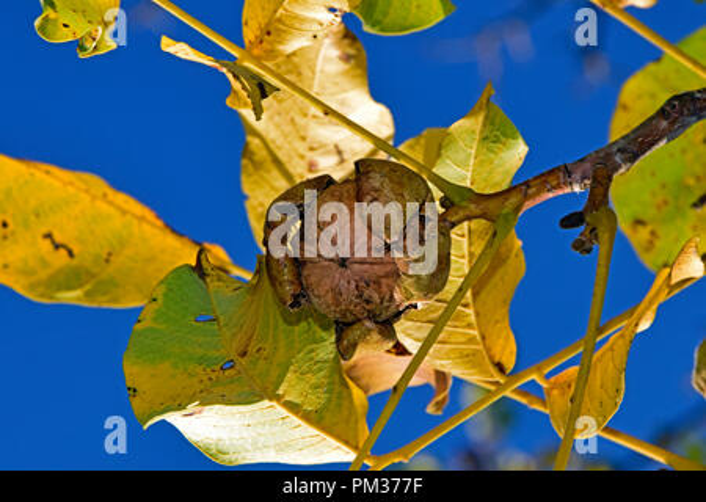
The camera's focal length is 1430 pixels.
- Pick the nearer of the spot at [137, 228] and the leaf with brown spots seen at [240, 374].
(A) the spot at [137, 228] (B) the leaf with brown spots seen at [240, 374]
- (B)
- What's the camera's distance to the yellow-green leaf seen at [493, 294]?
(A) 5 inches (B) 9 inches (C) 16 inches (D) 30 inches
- (C)
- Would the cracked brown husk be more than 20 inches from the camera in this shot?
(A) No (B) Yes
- (A)
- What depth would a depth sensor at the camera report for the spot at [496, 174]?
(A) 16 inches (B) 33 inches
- (A)
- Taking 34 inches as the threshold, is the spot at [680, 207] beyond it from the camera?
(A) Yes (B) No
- (B)
